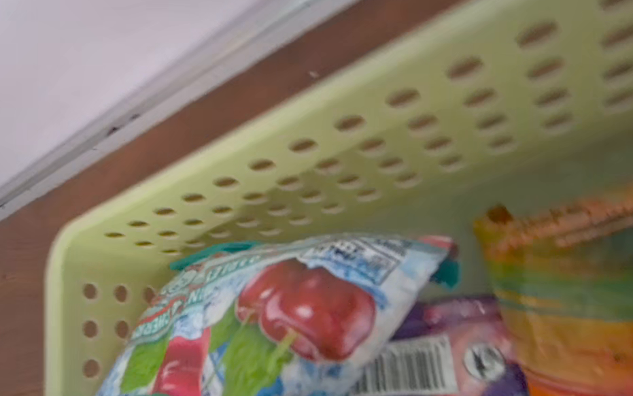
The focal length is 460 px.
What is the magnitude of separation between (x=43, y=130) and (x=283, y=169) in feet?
0.87

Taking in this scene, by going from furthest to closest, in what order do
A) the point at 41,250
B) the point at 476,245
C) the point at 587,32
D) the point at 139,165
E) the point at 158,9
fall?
the point at 41,250 > the point at 139,165 > the point at 158,9 > the point at 476,245 > the point at 587,32

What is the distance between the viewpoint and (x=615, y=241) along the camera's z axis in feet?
0.47

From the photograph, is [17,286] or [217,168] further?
[17,286]

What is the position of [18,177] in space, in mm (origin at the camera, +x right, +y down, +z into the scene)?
(-264, -19, 362)

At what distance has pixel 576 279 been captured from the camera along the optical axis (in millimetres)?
144

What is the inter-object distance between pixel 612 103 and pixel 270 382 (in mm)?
121

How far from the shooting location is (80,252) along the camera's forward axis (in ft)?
0.57

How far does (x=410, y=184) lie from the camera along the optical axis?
177mm

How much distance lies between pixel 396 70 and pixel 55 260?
0.14m

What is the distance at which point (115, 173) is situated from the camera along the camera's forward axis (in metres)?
0.31

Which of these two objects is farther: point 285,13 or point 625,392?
point 285,13

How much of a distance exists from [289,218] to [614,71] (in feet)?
0.34

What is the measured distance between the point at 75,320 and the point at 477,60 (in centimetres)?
15.6

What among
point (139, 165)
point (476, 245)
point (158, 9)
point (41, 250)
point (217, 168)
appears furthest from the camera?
point (41, 250)

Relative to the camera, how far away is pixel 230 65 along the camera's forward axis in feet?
0.91

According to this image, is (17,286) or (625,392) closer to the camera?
(625,392)

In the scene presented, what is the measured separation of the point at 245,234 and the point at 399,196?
6.2 centimetres

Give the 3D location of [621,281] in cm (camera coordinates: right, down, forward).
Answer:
(7.6, 2.1, 14.0)

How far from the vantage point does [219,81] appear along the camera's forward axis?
28.0 cm

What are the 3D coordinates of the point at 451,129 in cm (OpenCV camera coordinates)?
(3.7, -1.8, 15.0)

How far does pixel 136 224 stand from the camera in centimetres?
17.4

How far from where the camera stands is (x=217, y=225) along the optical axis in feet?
0.60
